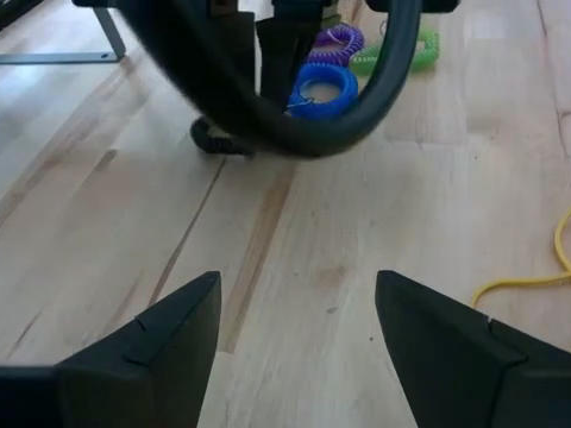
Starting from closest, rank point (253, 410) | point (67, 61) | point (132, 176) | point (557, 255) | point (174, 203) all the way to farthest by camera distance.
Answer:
point (253, 410) → point (557, 255) → point (174, 203) → point (132, 176) → point (67, 61)

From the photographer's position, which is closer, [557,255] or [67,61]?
[557,255]

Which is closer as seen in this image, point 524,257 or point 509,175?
point 524,257

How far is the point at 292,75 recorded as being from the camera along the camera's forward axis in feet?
0.63

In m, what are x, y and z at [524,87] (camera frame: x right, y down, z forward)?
(0.141, -0.075, 0.235)

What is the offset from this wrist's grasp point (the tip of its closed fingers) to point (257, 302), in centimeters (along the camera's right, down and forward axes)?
(-1.7, 1.8, 5.6)

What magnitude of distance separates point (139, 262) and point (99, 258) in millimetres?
24

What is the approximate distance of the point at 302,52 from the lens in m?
0.18

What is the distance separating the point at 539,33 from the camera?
0.887ft

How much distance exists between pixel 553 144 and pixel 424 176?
0.223ft

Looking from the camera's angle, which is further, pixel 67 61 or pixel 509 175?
pixel 67 61

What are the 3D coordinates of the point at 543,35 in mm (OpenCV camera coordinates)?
(174, -121, 269)

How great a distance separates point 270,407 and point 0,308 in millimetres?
144

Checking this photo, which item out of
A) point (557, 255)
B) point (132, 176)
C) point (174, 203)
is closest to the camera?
point (557, 255)

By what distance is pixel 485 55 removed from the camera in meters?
0.26

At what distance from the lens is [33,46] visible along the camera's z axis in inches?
15.37

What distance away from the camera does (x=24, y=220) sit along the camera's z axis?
0.721ft

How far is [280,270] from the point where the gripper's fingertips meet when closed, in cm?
6.6

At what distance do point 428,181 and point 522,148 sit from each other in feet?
0.17

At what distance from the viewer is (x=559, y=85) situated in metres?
0.23

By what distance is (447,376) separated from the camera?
0.07 m

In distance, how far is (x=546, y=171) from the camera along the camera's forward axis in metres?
0.19

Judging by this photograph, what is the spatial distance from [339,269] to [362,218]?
3.1 cm

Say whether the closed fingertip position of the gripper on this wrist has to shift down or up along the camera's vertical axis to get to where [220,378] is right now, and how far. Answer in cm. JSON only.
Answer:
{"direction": "down", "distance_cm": 4.3}

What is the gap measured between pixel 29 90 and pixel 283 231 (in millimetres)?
290

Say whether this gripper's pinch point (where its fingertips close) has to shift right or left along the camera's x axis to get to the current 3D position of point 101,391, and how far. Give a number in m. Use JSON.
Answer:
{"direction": "left", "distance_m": 0.025}

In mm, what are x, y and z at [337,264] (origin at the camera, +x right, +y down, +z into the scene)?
(23, 23, 173)
